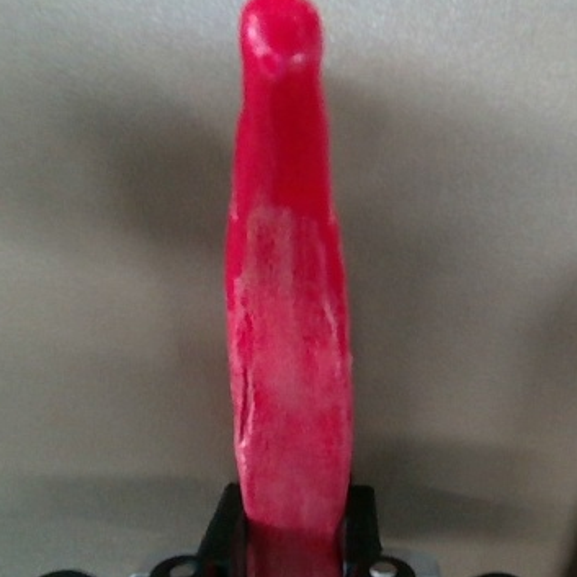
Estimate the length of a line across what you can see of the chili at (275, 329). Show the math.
True span ≈ 2.2 cm
Edge pixels: (228, 331), (349, 327)
Apparent span = √((349 - 228)² + (331 - 327)²) = 121 px
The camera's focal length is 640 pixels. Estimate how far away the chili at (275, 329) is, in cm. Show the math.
Distance from the camera = focal length × true span / apparent span = 640 × 2.2 / 121 = 11.6 cm
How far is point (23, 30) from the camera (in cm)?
11.4
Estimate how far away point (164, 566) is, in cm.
12.0
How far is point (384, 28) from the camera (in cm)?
11.9
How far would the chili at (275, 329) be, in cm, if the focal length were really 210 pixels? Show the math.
Distance from the camera = focal length × true span / apparent span = 210 × 2.2 / 121 = 3.8 cm
